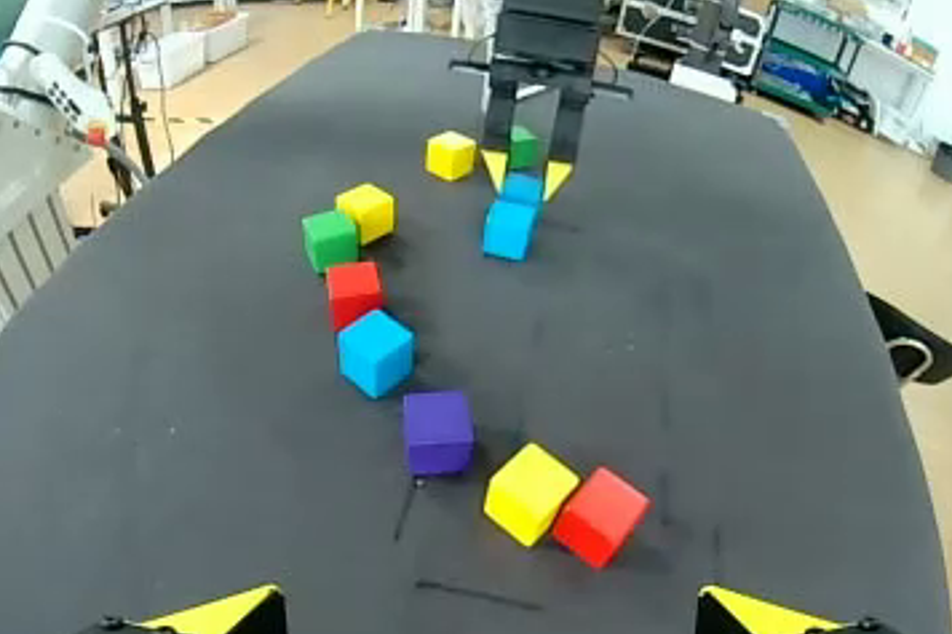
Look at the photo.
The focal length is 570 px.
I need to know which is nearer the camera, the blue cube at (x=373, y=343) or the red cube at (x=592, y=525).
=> The red cube.
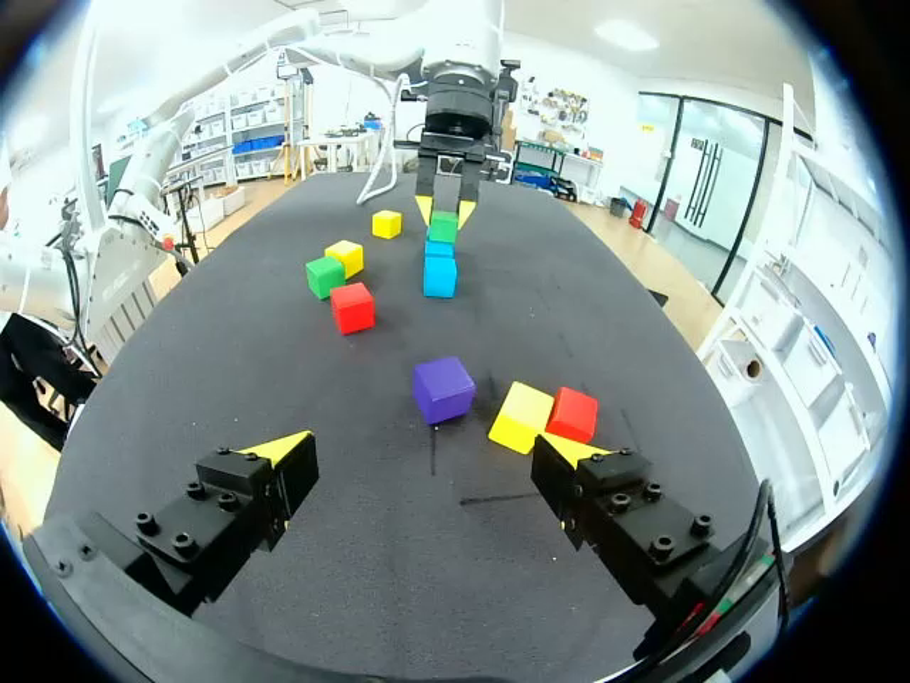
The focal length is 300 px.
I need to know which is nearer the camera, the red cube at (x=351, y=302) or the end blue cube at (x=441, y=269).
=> The red cube.
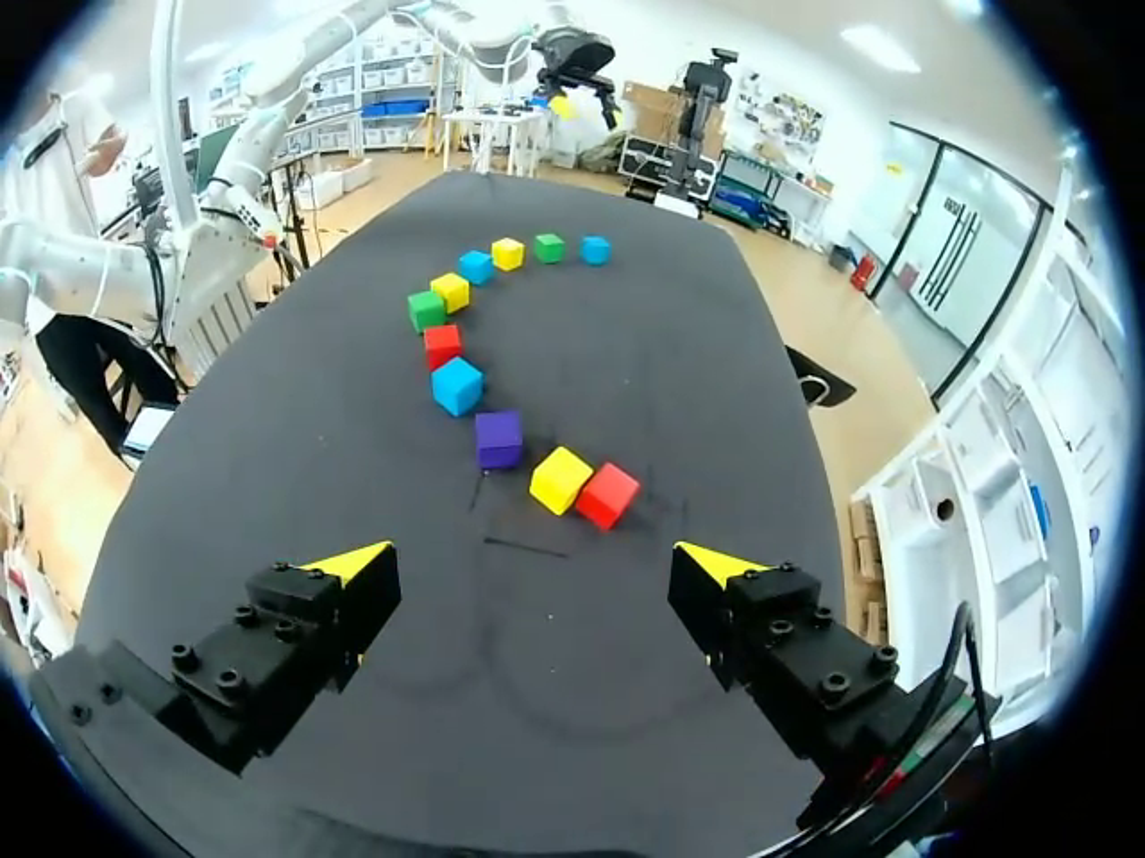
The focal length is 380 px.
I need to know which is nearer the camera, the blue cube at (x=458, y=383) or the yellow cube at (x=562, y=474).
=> The yellow cube.
